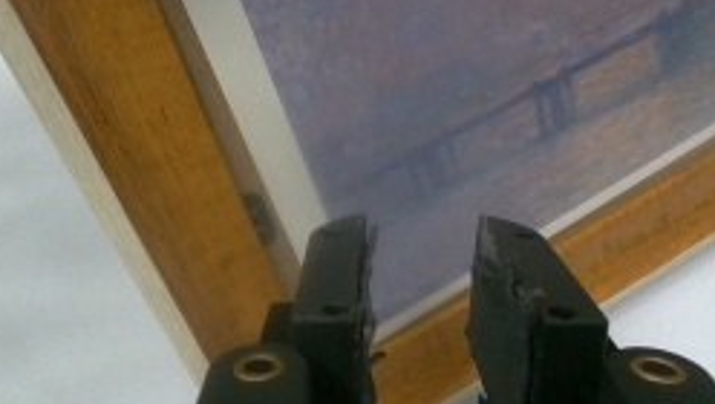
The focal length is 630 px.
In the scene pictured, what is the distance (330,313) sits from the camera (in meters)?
0.077

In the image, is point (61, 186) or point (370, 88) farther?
point (61, 186)

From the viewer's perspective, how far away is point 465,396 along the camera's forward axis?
18.9 cm

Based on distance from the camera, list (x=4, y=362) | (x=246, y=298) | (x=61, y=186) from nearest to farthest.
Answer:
(x=246, y=298) → (x=4, y=362) → (x=61, y=186)

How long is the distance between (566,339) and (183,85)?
64 millimetres

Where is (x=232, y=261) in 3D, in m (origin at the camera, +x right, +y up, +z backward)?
(-0.022, -0.010, -0.107)

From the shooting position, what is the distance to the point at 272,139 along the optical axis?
10.9 centimetres

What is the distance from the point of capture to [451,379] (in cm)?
17.5

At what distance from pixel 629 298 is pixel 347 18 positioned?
15.1cm

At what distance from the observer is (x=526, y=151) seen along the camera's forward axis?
0.165 meters

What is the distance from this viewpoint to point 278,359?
0.071m

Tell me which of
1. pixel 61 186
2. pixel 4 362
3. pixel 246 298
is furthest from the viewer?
pixel 61 186

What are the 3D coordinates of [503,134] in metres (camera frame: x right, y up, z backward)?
(0.036, 0.017, -0.158)

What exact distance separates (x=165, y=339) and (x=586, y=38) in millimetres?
161

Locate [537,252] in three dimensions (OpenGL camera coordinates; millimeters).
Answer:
(27, -8, -93)

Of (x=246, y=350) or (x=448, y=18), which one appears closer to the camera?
(x=246, y=350)

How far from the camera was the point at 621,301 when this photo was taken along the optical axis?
209mm

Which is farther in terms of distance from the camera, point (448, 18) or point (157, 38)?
point (448, 18)

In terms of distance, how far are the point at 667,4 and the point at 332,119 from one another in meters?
0.107

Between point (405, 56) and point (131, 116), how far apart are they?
56 millimetres

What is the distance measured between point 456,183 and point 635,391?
93 mm

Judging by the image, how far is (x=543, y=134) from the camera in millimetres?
166

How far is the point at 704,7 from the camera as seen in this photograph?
6.91 inches
